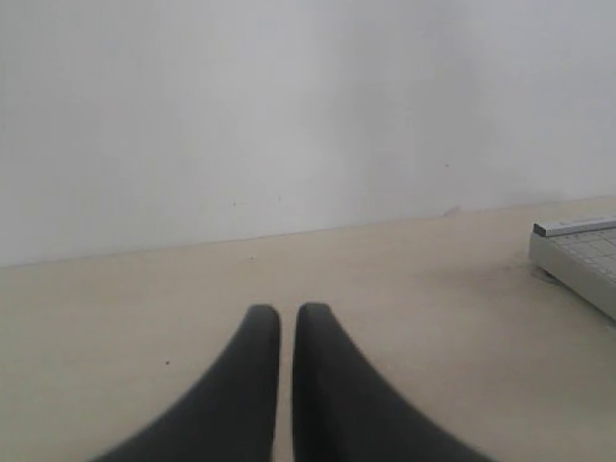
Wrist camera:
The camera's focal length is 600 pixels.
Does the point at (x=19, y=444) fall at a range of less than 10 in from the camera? no
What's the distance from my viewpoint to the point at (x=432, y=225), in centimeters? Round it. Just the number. 73
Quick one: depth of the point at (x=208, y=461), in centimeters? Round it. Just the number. 6
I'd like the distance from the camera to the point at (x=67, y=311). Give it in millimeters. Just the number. 579
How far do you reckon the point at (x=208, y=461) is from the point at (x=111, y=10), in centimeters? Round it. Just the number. 58
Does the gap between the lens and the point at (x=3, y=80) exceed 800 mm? no
